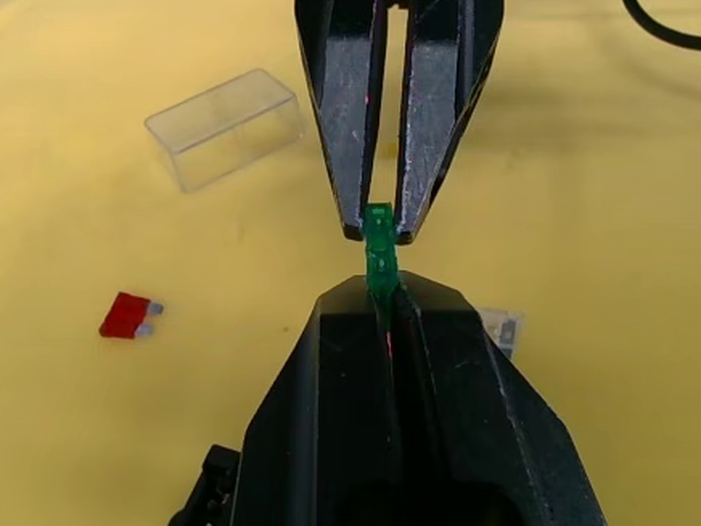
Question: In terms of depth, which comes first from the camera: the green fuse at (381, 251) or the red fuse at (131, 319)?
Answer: The green fuse

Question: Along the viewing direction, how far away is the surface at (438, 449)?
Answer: Approximately 62 mm

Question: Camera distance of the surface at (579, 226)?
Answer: Approximately 233 mm

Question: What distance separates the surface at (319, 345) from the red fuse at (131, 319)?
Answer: Approximately 172 mm

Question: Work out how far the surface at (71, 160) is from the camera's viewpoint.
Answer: Approximately 303 mm

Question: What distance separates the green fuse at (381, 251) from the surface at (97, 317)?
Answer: Approximately 173 mm

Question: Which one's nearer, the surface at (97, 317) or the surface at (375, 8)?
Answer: The surface at (375, 8)

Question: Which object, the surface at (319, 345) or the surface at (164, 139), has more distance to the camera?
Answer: The surface at (164, 139)

